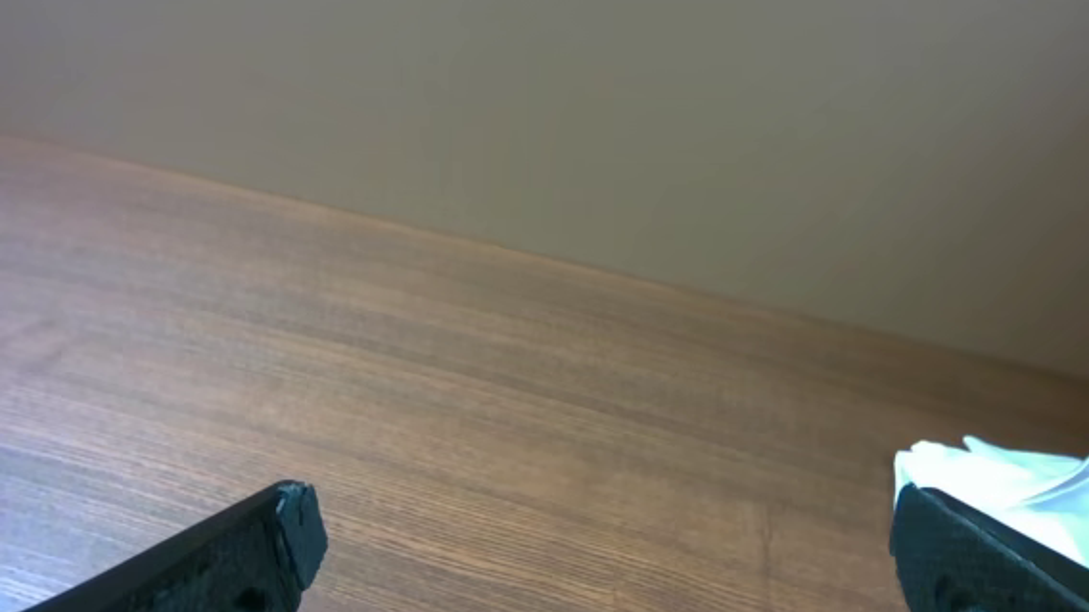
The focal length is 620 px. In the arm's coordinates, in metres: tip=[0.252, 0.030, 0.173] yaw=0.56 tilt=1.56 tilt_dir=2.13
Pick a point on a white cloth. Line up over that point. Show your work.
White cloth: pixel (1066, 499)
Spot straight below the gripper: below the image
Error right in the image ≈ 0.339 m
Error up in the image ≈ 0.240 m
Image right, in the arm's axes = (cos(yaw), sin(yaw)) = (cos(0.56), sin(0.56)) = (0.847, 0.531)
Image up, in the arm's axes = (-sin(yaw), cos(yaw)) = (-0.531, 0.847)
Move = error right × image right + error up × image up = 0.339 × (0.847, 0.531) + 0.240 × (-0.531, 0.847) = (0.160, 0.383) m
New position = tip + move = (0.252, 0.030) + (0.160, 0.383) = (0.412, 0.413) m
Length of the move = √(0.160² + 0.383²) = 0.415 m
Lined up to begin with (within 0.02 m)? 0.415 ≥ 0.02, so no
